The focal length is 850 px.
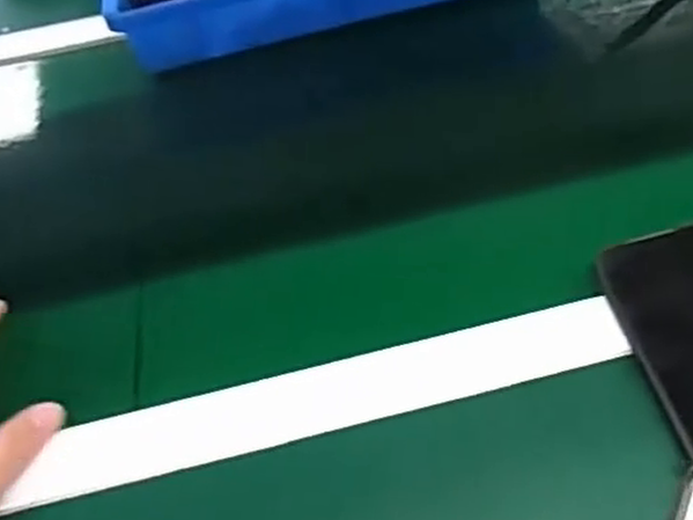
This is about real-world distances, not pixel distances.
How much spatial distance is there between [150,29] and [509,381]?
0.409 meters

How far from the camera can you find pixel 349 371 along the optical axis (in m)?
0.454

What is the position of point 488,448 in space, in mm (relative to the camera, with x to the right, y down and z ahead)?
(75, 97, 444)

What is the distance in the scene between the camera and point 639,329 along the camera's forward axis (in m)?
0.440

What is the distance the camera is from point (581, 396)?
439mm

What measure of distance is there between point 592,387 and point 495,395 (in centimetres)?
5.1

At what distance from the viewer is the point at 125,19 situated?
66.4 cm

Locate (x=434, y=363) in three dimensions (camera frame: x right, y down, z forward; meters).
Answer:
(0.047, 0.053, 0.446)

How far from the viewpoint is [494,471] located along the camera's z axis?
0.445m

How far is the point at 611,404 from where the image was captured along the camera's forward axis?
0.438 m

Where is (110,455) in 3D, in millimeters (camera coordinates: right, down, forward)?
(-120, 100, 466)

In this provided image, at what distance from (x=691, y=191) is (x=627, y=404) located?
0.196 meters

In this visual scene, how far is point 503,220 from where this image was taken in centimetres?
60.4

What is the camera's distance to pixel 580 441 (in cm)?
43.8

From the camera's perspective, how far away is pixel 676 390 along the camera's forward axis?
418 mm
